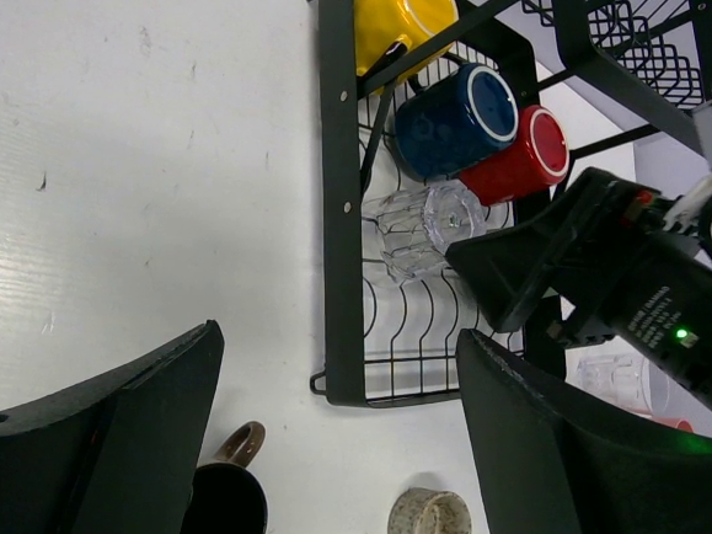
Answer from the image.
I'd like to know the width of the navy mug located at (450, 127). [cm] 8.0
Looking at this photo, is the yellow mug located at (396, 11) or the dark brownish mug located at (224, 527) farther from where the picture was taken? yellow mug
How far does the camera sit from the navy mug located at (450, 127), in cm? 42.5
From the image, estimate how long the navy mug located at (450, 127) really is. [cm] 11.5
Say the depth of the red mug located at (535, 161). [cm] 46.2
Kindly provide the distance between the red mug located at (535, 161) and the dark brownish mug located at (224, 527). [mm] 402
